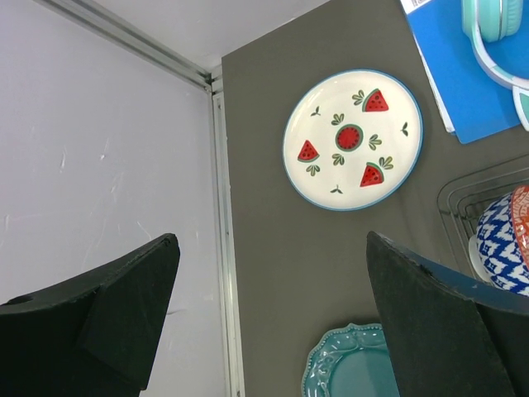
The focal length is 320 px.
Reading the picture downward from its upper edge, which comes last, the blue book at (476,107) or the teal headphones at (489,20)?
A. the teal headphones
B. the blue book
B.
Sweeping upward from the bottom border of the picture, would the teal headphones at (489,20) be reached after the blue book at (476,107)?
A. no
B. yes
B.
